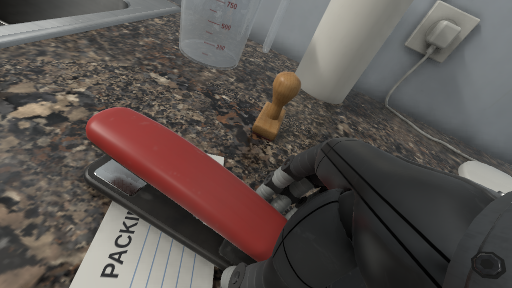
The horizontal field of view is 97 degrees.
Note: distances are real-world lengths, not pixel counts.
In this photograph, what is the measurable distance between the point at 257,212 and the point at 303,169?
38 mm

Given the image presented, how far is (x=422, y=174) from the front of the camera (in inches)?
2.43

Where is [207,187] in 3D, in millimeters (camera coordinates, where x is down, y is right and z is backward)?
(25, -28, -130)

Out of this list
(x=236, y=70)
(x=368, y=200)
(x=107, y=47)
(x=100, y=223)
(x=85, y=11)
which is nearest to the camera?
(x=368, y=200)

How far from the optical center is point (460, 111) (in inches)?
19.85

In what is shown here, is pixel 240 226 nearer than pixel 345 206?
No

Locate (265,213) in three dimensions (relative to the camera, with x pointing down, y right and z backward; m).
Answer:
(0.043, 0.006, -0.140)

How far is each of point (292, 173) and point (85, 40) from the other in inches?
12.72

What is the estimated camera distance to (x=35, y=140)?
174 mm

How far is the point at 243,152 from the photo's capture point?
245 millimetres

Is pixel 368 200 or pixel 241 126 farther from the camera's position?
pixel 241 126

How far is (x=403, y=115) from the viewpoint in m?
0.517

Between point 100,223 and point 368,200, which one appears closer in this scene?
point 368,200

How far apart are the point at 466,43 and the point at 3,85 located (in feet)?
2.241

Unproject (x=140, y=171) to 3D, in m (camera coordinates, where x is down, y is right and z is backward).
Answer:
(0.015, -0.064, -0.126)

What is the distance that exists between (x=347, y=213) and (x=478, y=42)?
573 mm

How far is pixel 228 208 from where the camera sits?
12.8 cm

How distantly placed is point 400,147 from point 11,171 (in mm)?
476

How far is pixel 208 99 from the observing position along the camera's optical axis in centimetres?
29.4

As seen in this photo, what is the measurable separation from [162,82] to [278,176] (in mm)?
212

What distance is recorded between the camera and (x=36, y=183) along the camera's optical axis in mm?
153

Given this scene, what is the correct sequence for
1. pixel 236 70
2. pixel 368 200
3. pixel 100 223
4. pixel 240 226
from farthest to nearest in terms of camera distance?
pixel 236 70 → pixel 100 223 → pixel 240 226 → pixel 368 200

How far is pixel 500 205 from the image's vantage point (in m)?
0.042
